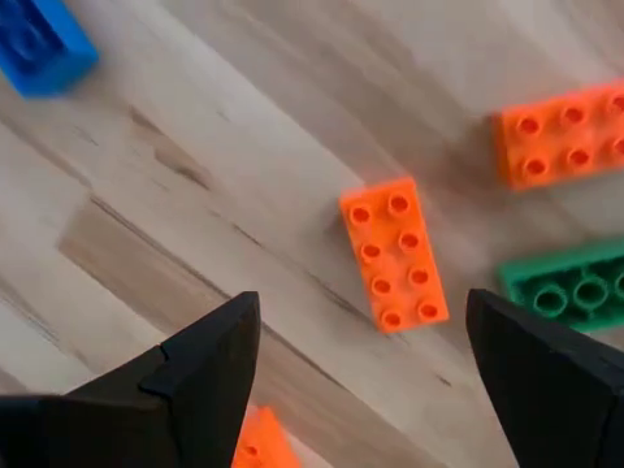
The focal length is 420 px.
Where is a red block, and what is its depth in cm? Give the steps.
Pixel: (394, 260)
Edge pixels: (374, 184), (412, 326)
Size in pixels = √((412 − 374)² + (326 − 184)²) = 147 px
True size ≈ 6.4 cm
Distance from the camera = focal length × true size / size in pixels = 420 × 6.4 / 147 = 18.3 cm
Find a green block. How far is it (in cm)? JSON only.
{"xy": [590, 276], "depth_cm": 16.8}
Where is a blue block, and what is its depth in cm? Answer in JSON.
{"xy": [27, 47], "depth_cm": 17.7}
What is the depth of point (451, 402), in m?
0.221
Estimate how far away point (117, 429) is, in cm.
4.9
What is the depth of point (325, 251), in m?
0.208
